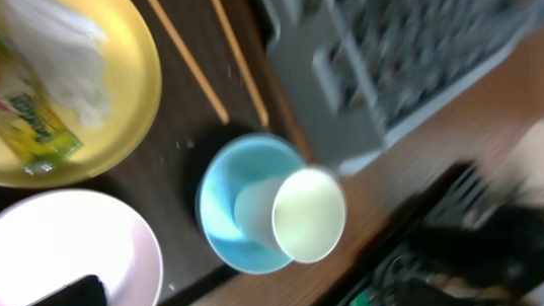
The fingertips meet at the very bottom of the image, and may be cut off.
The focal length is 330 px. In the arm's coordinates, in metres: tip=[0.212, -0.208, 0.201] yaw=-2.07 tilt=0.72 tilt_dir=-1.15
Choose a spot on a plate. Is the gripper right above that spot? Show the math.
Plate: at (71, 234)
Going straight down, the gripper lands at: (132, 239)
Offset right in the image ≈ -0.046 m
Offset up in the image ≈ 0.005 m
Image right, in the arm's axes = (cos(yaw), sin(yaw)) = (cos(-2.07), sin(-2.07)) = (-0.479, -0.878)
Image up, in the arm's axes = (-sin(yaw), cos(yaw)) = (0.878, -0.479)
Move = offset right × image right + offset up × image up = -0.046 × (-0.479, -0.878) + 0.005 × (0.878, -0.479) = (0.026, 0.038) m
Goal = tip + move = (0.212, -0.208) + (0.026, 0.038) = (0.238, -0.170) m
Length of the move = √(0.026² + 0.038²) = 0.046 m
Lined up (within 0.02 m)? 0.046 ≥ 0.02, so no
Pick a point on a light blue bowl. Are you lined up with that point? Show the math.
Light blue bowl: at (258, 157)
Going straight down, the gripper lands at: (132, 239)
Offset right in the image ≈ 0.113 m
Offset up in the image ≈ 0.077 m
Image right, in the arm's axes = (cos(yaw), sin(yaw)) = (cos(-2.07), sin(-2.07)) = (-0.479, -0.878)
Image up, in the arm's axes = (-sin(yaw), cos(yaw)) = (0.878, -0.479)
Move = offset right × image right + offset up × image up = 0.113 × (-0.479, -0.878) + 0.077 × (0.878, -0.479) = (0.013, -0.136) m
Goal = tip + move = (0.212, -0.208) + (0.013, -0.136) = (0.225, -0.344) m
Length of the move = √(0.013² + (-0.136)²) = 0.137 m
Lined up (within 0.02 m)? 0.137 ≥ 0.02, so no
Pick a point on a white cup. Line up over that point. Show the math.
White cup: at (290, 207)
Going straight down, the gripper lands at: (132, 239)
Offset right in the image ≈ 0.138 m
Offset up in the image ≈ 0.029 m
Image right, in the arm's axes = (cos(yaw), sin(yaw)) = (cos(-2.07), sin(-2.07)) = (-0.479, -0.878)
Image up, in the arm's axes = (-sin(yaw), cos(yaw)) = (0.878, -0.479)
Move = offset right × image right + offset up × image up = 0.138 × (-0.479, -0.878) + 0.029 × (0.878, -0.479) = (-0.041, -0.135) m
Goal = tip + move = (0.212, -0.208) + (-0.041, -0.135) = (0.171, -0.343) m
Length of the move = √((-0.041)² + (-0.135)²) = 0.141 m
Lined up to begin with (within 0.02 m)? 0.141 ≥ 0.02, so no
